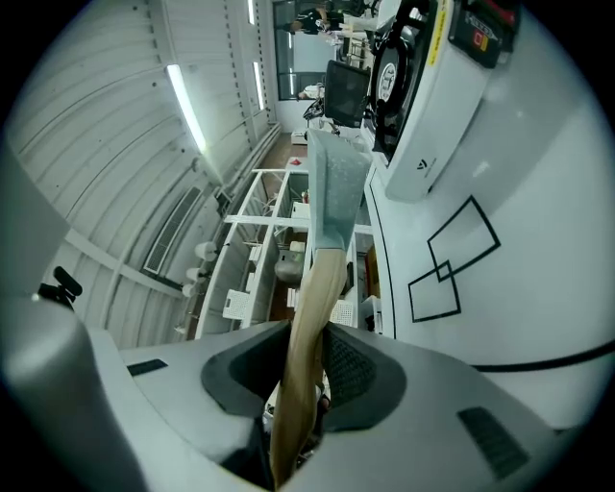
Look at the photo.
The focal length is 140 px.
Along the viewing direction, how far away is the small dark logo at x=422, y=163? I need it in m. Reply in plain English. Its depth is about 0.12 meters.
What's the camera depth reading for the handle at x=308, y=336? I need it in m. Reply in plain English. The depth is 0.09 meters.
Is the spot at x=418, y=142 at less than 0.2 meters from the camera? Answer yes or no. Yes
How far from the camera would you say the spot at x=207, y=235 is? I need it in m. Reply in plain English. That's 1.88 meters.
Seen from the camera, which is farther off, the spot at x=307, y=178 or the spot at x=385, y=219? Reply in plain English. That would be the spot at x=307, y=178.
